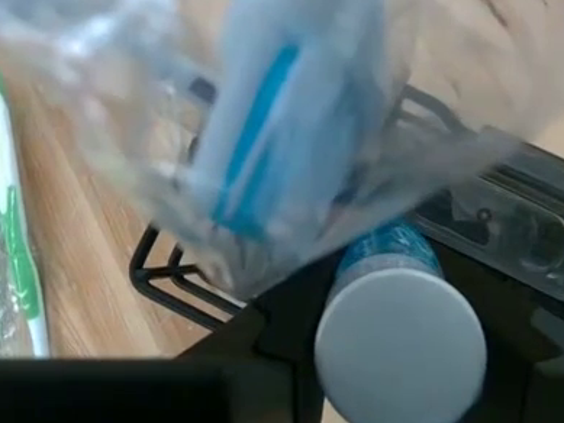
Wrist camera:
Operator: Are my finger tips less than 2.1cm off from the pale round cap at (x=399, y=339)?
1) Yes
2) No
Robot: 2) No
